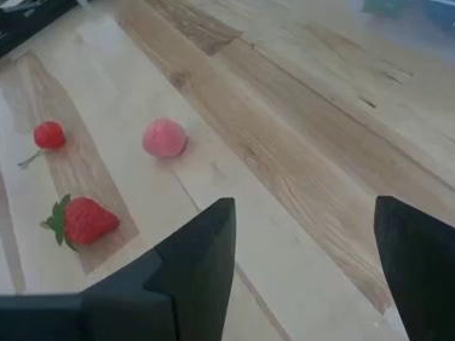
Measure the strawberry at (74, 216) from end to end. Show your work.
Real size ≈ 3.8 cm
Edges: (60, 201), (96, 240)
Size in the image = √((96 − 60)² + (240 − 201)²) = 53 px
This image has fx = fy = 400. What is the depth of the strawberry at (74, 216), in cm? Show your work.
Distance from the camera = focal length × real size / size in the image = 400 × 3.8 / 53 = 28.7 cm
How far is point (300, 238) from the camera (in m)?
0.24
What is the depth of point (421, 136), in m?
0.25
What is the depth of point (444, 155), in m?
0.24
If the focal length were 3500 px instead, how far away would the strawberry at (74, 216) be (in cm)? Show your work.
Distance from the camera = focal length × real size / size in the image = 3500 × 3.8 / 53 = 250.9 cm
